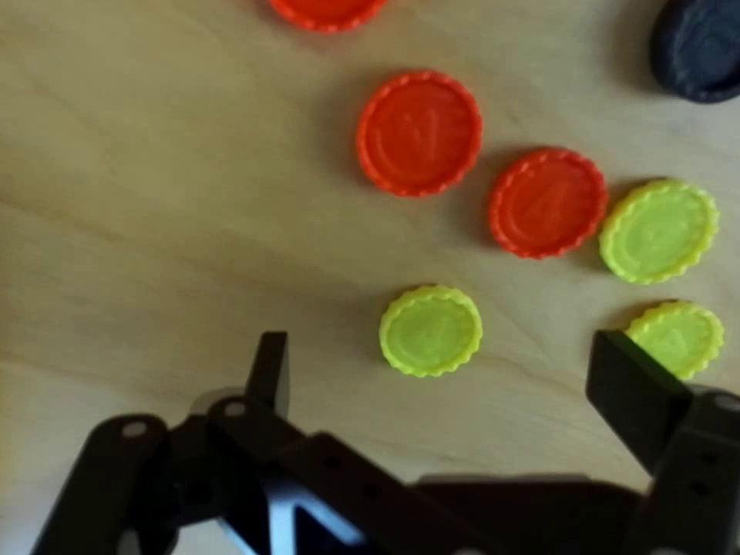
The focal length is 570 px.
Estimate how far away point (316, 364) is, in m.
0.186
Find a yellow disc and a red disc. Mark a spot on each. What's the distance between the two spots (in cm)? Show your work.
Yellow disc: at (430, 332), depth ≈ 17.6 cm
Red disc: at (420, 129), depth ≈ 14.2 cm
Offset across the image ≈ 5.5 cm
Depth offset = 17.6 − 14.2 = 3.4 cm
Total distance = √(offset across the image² + depth offset²) = √(5.5² + 3.4²) = 6.5 cm
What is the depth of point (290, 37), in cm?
13.3
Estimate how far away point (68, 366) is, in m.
0.180
